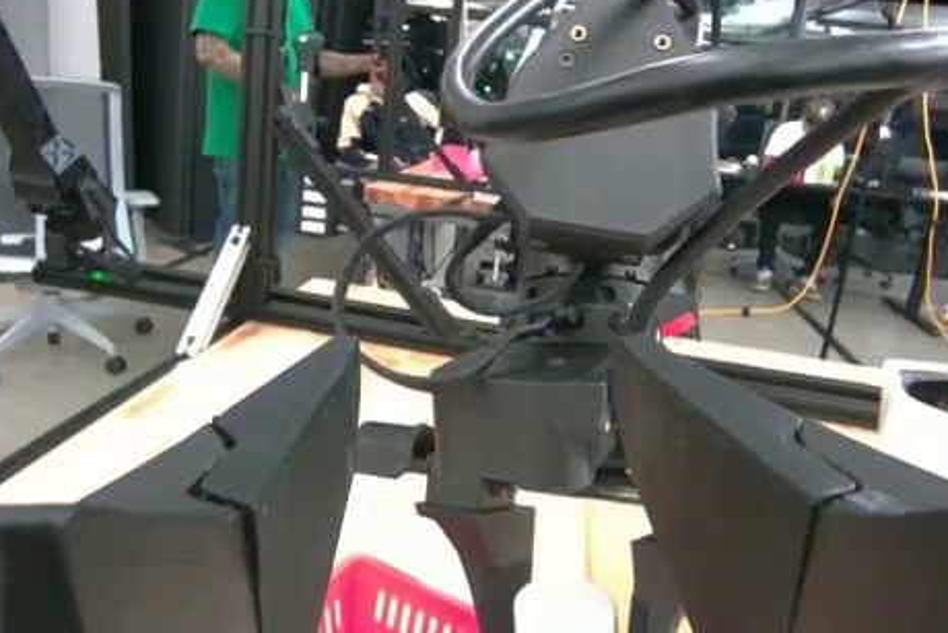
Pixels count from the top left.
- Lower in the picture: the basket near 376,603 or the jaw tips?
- The basket near 376,603.
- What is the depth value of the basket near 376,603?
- ~28.1cm.
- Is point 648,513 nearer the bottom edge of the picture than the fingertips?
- Yes.
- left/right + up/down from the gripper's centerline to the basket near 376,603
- Left: 3.7cm, then down: 17.9cm.
